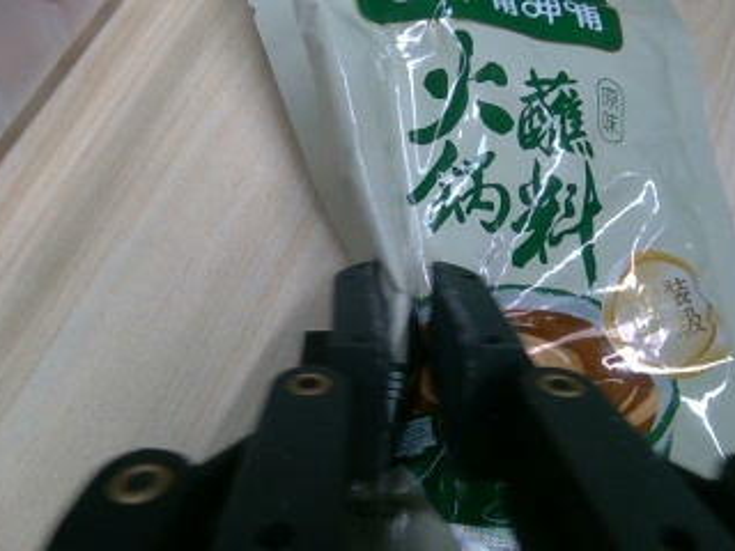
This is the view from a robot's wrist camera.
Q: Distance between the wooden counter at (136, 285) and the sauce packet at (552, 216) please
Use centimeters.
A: That's roughly 9.2 centimeters.
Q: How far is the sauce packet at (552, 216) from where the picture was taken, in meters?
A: The sauce packet at (552, 216) sits about 0.096 meters away.
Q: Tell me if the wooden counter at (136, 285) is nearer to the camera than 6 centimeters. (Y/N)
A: N
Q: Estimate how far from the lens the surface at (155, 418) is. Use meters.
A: The depth is 0.105 meters.
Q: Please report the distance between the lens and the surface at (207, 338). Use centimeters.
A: 11.2 centimeters from the camera.
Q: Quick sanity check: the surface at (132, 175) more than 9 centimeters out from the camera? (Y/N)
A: Y
